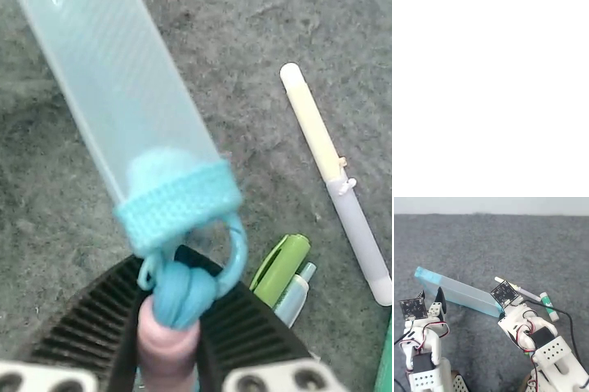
The camera depth at the green marker located at (280, 263) is 186 mm.
The camera depth at the spot at (340, 309) is 195 mm.
The camera depth at the spot at (312, 167) is 209 mm.
The camera depth at the spot at (357, 98) is 223 mm.
